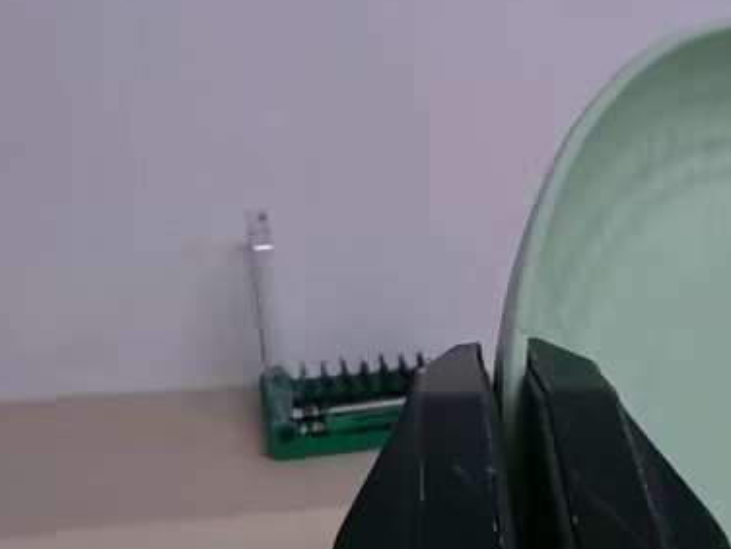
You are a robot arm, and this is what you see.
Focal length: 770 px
Query: Depth to pixel (492, 511), please.
Result: 63 millimeters.
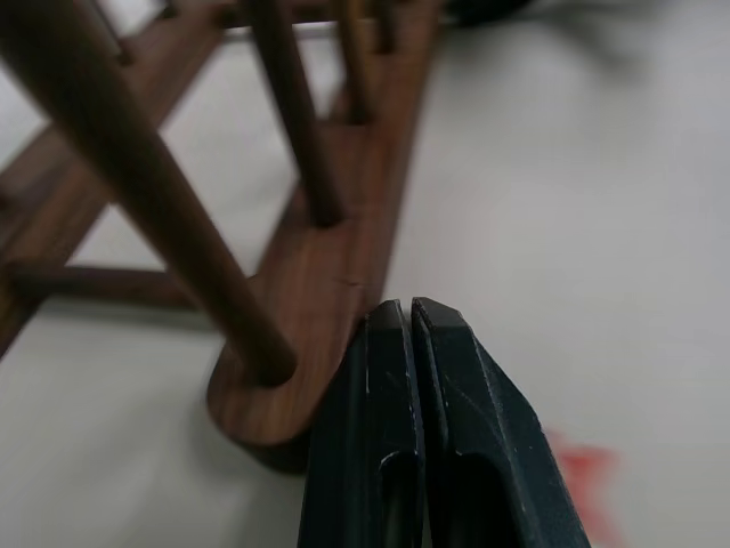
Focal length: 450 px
Query: Depth to pixel (463, 376), please.
Result: 68 millimeters.
